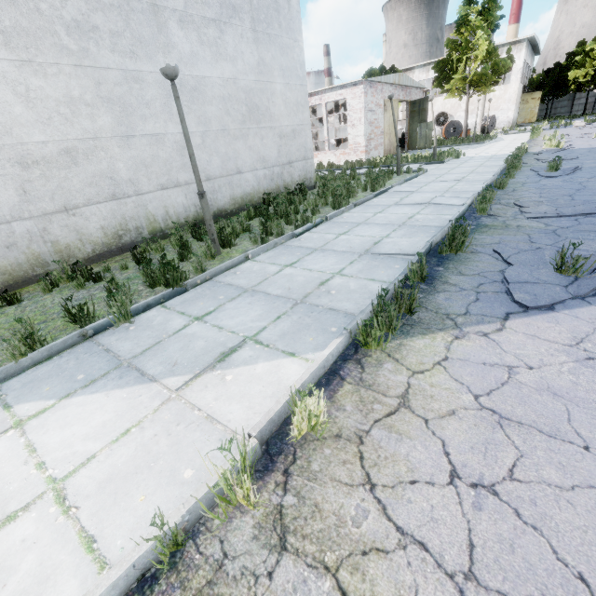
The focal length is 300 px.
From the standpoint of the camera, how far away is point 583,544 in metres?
1.50

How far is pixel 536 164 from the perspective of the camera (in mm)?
12102

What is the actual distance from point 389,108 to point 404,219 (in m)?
20.8

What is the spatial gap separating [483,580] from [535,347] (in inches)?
82.3

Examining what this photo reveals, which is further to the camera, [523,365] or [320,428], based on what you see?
[523,365]

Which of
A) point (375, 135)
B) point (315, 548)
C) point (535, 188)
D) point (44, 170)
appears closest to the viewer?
point (315, 548)

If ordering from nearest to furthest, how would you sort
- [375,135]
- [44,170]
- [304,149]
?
[44,170]
[304,149]
[375,135]

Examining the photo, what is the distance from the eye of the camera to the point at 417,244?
5.39 m

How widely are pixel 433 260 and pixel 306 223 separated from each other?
346 centimetres

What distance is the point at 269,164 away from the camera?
11109 millimetres

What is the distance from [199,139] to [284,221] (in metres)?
3.58

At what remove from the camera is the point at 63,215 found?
652cm

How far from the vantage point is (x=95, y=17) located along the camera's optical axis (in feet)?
20.7

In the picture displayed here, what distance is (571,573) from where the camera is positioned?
1.41 metres

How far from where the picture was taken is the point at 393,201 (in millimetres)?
9195

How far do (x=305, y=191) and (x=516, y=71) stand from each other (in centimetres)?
4592

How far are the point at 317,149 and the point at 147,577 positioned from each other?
95.4ft

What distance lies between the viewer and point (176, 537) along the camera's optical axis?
64.7 inches

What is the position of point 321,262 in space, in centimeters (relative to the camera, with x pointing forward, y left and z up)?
(540, -43, 65)

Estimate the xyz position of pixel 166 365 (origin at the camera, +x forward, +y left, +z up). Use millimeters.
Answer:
(3205, 1417, -726)

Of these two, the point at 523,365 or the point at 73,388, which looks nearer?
the point at 523,365

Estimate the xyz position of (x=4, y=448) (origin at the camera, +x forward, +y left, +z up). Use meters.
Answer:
(2.50, 2.46, -1.26)

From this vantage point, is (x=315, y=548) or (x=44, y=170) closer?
(x=315, y=548)
